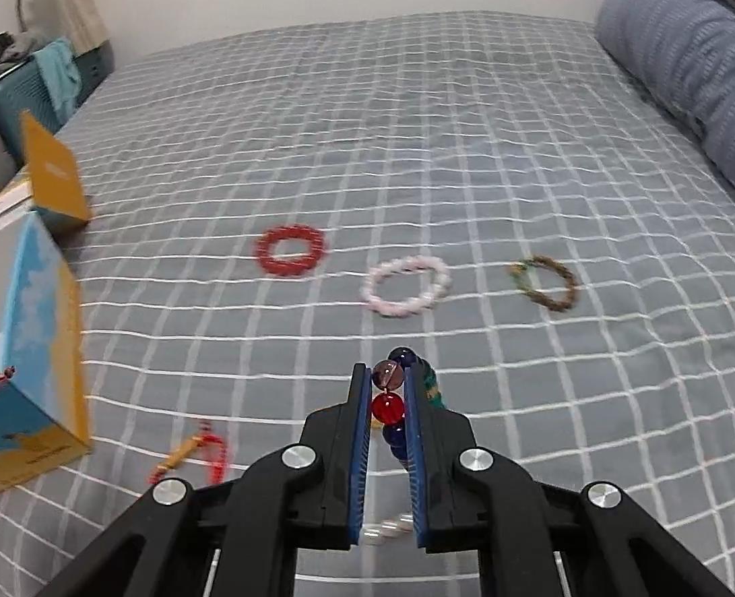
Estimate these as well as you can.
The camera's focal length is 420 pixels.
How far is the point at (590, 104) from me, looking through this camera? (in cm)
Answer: 62.3 centimeters.
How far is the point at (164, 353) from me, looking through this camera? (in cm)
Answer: 33.8 centimeters.
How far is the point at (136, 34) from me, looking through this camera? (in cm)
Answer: 99.0 centimeters.
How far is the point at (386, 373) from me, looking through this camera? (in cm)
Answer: 12.9 centimeters.
